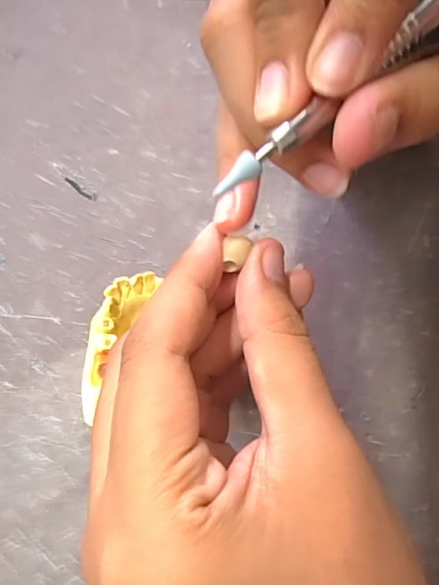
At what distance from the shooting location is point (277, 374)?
111 millimetres

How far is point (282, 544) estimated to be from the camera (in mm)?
91

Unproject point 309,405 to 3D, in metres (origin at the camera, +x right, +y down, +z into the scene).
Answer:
(0.020, 0.026, 0.107)

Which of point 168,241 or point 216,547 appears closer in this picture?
point 216,547

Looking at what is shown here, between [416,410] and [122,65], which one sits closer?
[416,410]

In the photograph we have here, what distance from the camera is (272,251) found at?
0.409 feet

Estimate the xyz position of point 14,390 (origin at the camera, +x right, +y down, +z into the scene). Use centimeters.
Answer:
(-8.5, 4.1, 18.3)

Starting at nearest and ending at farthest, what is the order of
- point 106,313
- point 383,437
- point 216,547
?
point 216,547 < point 106,313 < point 383,437

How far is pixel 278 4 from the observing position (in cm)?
9.8

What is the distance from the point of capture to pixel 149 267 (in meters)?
0.209

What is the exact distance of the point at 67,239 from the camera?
207 millimetres

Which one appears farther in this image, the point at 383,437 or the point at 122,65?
the point at 122,65

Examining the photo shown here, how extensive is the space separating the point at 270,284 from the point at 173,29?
199mm

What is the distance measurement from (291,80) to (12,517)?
0.174m

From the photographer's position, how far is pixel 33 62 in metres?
0.240

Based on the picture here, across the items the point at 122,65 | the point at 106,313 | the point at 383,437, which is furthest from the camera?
the point at 122,65

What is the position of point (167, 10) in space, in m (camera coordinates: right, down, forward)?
(-0.030, -0.155, 0.260)

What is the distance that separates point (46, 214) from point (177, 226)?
61 mm

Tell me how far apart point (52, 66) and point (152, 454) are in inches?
8.86

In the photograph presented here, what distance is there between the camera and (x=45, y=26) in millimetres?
248

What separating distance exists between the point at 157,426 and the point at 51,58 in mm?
225

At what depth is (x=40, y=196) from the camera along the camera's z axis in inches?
8.39

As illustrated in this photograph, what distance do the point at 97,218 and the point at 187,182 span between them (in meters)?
0.046
